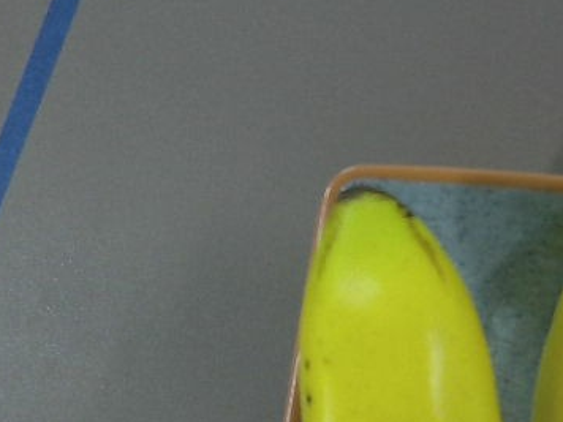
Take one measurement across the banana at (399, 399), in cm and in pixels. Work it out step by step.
True span ≈ 3.4 cm
Opposite edges: (301, 409), (495, 391)
Span in the image = √((495 - 301)² + (409 - 391)²) = 195 px
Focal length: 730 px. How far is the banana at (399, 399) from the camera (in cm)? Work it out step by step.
Distance from the camera = focal length · true span / span in the image = 730 · 3.4 / 195 = 12.7 cm
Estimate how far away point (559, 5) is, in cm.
22.0
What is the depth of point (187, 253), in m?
0.249
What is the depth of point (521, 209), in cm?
16.9
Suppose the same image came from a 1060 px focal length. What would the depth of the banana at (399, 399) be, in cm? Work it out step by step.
Distance from the camera = focal length · true span / span in the image = 1060 · 3.4 / 195 = 18.5 cm
